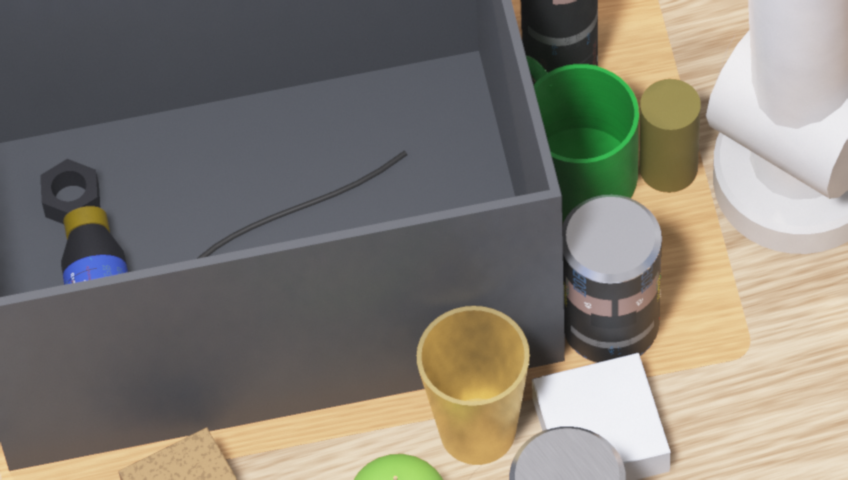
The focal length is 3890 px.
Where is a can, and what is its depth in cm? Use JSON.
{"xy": [611, 278], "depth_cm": 251.4}
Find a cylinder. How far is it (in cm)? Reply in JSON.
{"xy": [669, 135], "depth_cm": 261.7}
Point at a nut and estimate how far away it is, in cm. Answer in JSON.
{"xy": [64, 179], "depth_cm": 269.2}
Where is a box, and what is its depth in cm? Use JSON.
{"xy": [608, 410], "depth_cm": 256.7}
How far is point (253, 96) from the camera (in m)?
2.73
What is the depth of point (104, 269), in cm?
261.8
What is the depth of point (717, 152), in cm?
265.9
